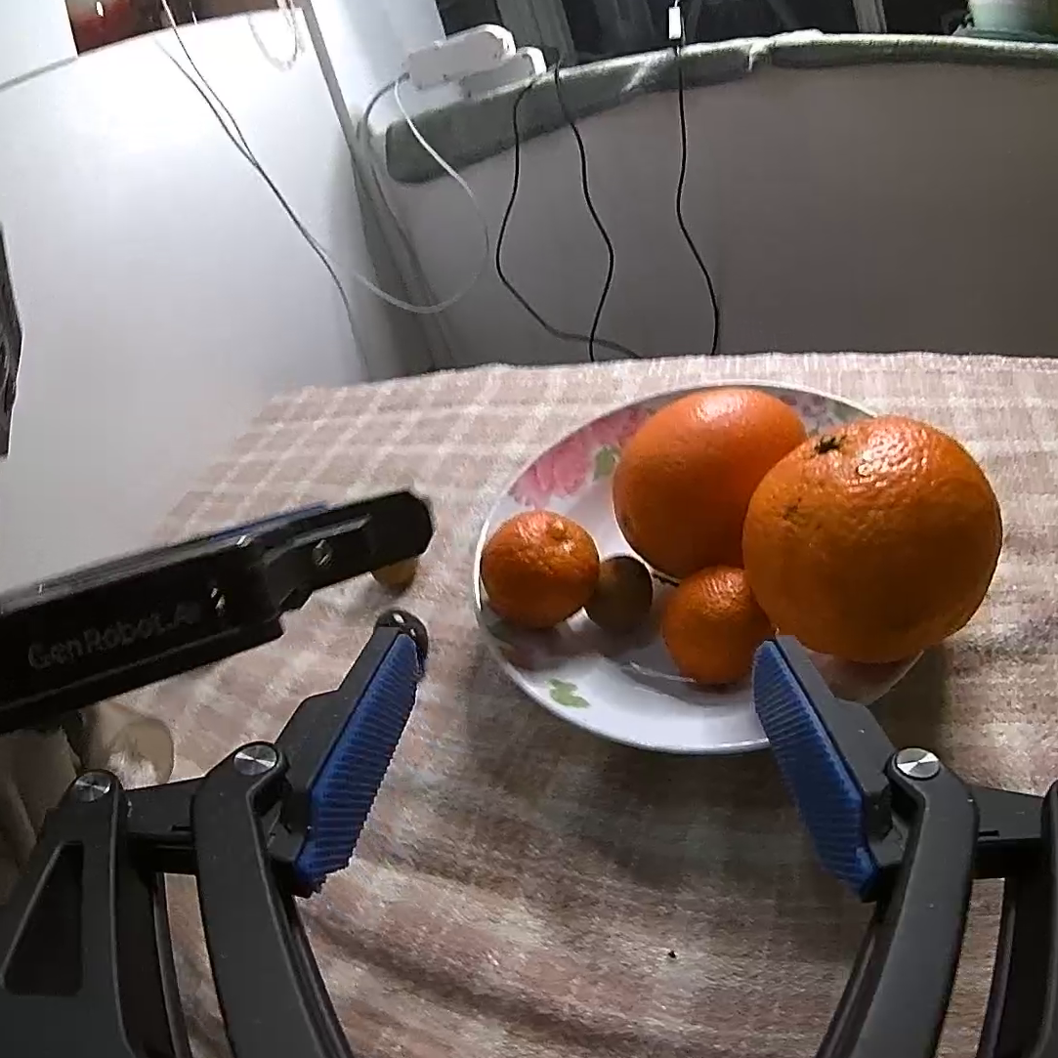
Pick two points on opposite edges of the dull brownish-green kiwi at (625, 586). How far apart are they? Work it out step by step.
Physical span ~ 2.7 cm
Opposite edges: (609, 630), (636, 559)
Span in pixels = sqrt((636 - 609)**2 + (630 - 559)**2) = 76 px
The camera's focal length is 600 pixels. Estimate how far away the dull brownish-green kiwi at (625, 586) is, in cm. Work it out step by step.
Depth = focal length * physical span / span in pixels = 600 * 2.7 / 76 = 21.3 cm
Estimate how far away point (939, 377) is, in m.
0.295
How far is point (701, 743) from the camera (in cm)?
14.6
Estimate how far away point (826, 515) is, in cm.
13.4
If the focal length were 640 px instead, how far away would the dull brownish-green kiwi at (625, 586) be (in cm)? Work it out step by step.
Depth = focal length * physical span / span in pixels = 640 * 2.7 / 76 = 22.7 cm
